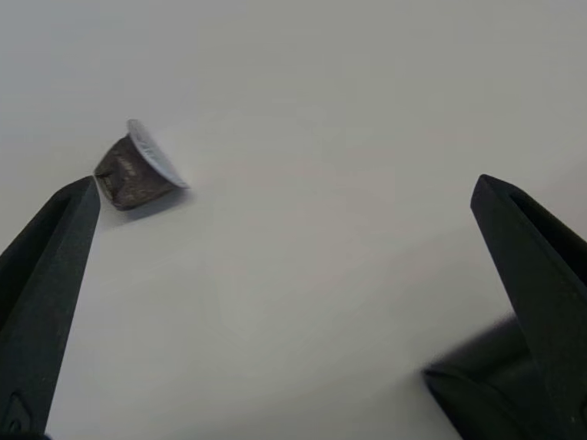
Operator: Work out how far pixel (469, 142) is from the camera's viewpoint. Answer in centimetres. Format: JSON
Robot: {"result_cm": 23.2}
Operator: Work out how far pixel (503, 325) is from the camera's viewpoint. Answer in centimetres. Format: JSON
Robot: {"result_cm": 20.4}
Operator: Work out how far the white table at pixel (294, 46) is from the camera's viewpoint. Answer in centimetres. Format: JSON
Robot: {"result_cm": 23.9}
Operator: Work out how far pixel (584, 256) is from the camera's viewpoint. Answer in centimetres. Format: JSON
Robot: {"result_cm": 9.4}
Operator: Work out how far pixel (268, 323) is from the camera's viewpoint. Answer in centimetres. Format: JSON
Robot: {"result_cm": 19.8}
